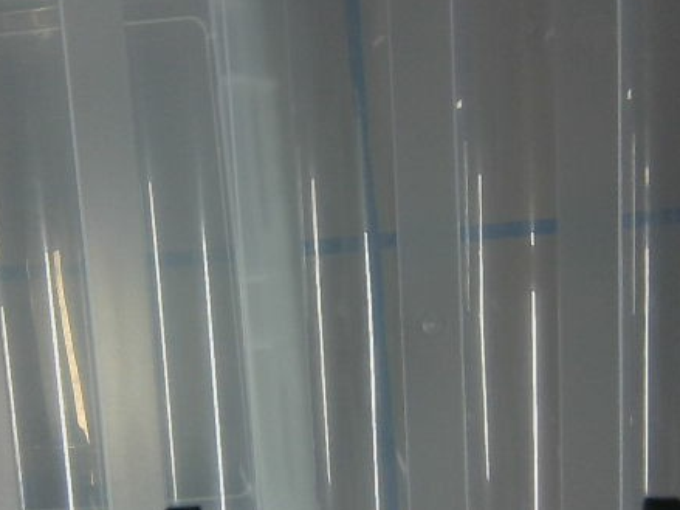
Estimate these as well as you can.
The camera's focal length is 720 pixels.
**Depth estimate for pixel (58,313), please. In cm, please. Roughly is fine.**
47 cm

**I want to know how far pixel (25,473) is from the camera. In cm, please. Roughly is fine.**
49 cm

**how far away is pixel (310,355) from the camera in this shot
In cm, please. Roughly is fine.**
47 cm

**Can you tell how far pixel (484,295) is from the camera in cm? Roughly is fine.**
46 cm

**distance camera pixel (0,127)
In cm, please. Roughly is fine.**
46 cm

